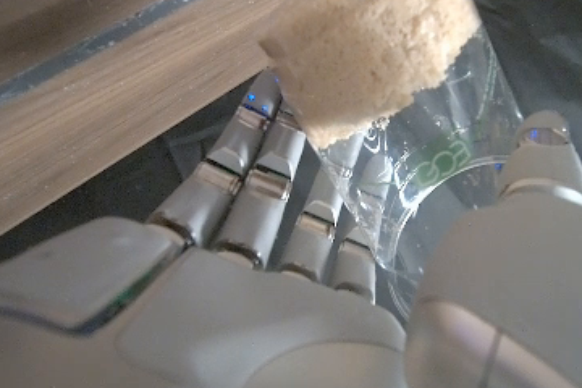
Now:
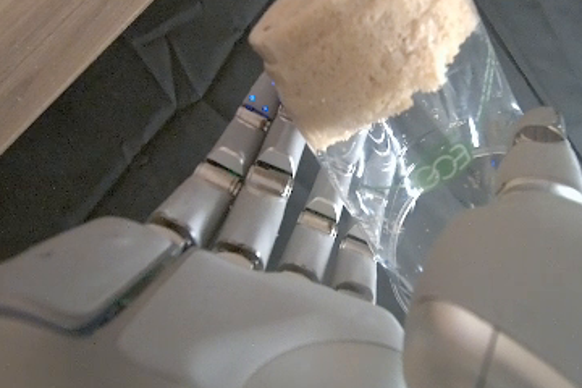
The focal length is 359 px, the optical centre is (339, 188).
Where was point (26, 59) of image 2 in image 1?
[67, 156]
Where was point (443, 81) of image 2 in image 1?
moved
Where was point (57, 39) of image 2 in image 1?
[102, 141]
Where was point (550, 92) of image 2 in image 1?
hidden
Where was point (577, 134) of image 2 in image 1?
out of view
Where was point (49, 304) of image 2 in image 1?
on the gripper
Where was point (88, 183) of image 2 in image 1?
hidden
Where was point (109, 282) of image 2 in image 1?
on the gripper
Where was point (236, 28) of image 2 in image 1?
hidden
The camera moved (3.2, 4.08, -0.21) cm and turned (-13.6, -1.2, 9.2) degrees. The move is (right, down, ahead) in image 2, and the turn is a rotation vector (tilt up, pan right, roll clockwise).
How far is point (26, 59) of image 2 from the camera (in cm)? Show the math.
Same point in image 1: (67, 156)
Lens distortion: small, but non-square pixels can throw off triangulation
Depth by eye ~ 30.6 cm
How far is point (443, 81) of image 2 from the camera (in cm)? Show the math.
Same point in image 1: it moved, so can't triangulate
Depth by eye ~ 9.6 cm
